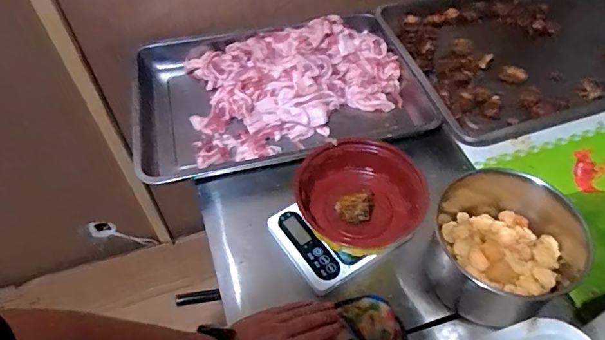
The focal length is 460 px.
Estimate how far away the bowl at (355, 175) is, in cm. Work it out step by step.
Edges: (293, 195), (429, 195)
Physical size ≈ 19.3 cm
Size in the image = 429 - 293 = 136 px
Depth = focal length · physical size / size in the image = 460 · 19.3 / 136 = 65.3 cm
